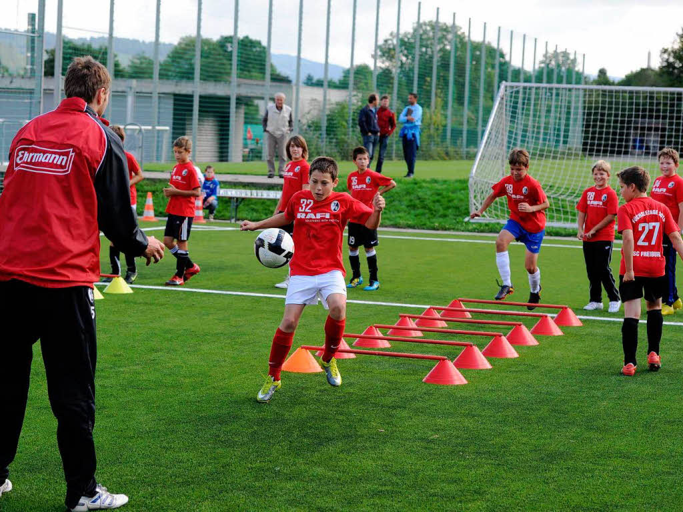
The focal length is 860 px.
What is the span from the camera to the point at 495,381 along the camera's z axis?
6.88m

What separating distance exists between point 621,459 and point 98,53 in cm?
2375

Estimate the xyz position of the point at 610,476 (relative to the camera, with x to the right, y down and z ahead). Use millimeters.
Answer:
(1481, 1213, 4719)

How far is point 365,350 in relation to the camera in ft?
25.9

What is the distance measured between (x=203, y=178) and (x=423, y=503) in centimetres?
1818

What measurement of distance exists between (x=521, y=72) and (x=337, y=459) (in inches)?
1786

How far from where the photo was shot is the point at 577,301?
1122cm

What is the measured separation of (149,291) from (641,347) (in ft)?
20.4

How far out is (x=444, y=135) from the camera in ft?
127

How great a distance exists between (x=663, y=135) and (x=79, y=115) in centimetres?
2164

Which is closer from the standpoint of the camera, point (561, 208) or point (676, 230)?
point (676, 230)

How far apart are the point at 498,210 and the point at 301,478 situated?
1665cm

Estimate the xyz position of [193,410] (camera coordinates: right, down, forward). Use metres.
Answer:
(-1.03, 1.07, 5.92)

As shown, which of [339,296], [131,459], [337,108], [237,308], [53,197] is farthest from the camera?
[337,108]

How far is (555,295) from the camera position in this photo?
1177 centimetres

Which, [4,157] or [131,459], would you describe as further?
[4,157]

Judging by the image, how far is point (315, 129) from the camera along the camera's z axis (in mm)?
30781

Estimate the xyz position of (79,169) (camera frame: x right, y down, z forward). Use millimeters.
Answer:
(-1206, -398, 3949)

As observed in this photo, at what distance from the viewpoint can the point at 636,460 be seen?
499 cm

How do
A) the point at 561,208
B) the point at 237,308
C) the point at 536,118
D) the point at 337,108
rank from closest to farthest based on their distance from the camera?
1. the point at 237,308
2. the point at 561,208
3. the point at 536,118
4. the point at 337,108

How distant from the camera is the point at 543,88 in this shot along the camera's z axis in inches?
869

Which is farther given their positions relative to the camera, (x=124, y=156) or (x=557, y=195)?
(x=557, y=195)

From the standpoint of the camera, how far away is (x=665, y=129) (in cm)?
2311
